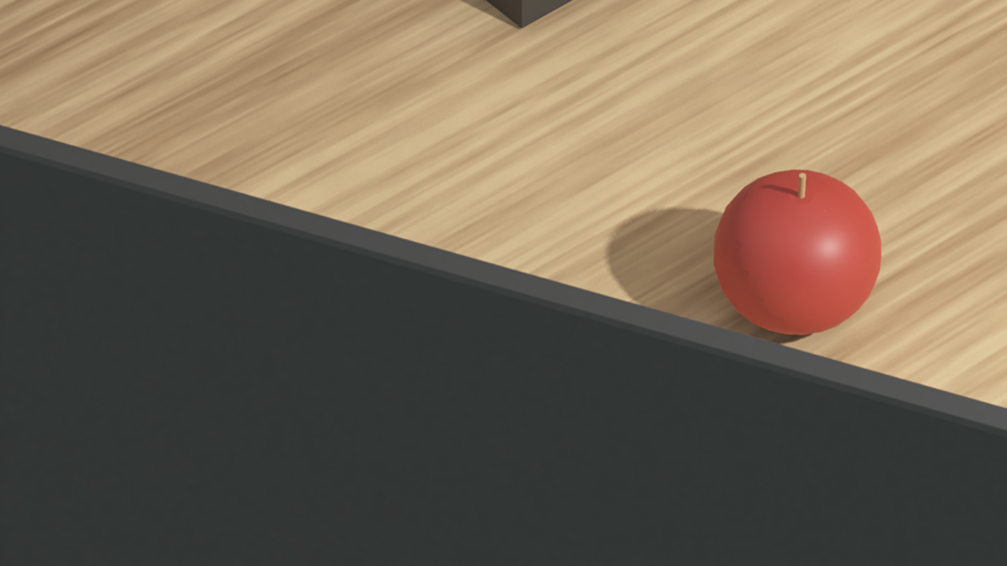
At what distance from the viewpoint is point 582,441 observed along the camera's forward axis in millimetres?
890

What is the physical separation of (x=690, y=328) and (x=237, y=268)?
10.6cm

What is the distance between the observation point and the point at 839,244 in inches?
57.36

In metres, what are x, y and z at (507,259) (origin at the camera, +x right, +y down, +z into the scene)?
(0.002, -0.009, 1.522)

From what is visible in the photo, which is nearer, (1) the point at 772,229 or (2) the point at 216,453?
(2) the point at 216,453

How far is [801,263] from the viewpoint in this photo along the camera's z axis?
1.454 m

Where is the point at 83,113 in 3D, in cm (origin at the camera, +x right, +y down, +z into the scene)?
(-16.3, -6.6, 158.0)

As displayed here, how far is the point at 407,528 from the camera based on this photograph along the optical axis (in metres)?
0.934

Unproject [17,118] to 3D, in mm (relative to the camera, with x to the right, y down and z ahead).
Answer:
(-189, -64, 1578)

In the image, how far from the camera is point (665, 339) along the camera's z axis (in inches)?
33.76

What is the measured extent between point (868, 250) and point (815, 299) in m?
0.027

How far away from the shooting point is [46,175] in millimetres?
899

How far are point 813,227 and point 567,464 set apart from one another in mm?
571

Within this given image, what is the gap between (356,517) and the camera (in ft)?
3.078

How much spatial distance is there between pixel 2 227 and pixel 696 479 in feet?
0.551

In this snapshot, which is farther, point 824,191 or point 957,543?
point 824,191

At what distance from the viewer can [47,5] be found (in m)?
1.625

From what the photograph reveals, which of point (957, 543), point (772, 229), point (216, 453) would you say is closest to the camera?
point (957, 543)

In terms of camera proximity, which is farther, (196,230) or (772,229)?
(772,229)

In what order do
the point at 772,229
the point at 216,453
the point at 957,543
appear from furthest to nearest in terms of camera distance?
the point at 772,229
the point at 216,453
the point at 957,543

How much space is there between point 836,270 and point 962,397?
0.614m

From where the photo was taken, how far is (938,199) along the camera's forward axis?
1.545 m

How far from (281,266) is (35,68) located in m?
0.727
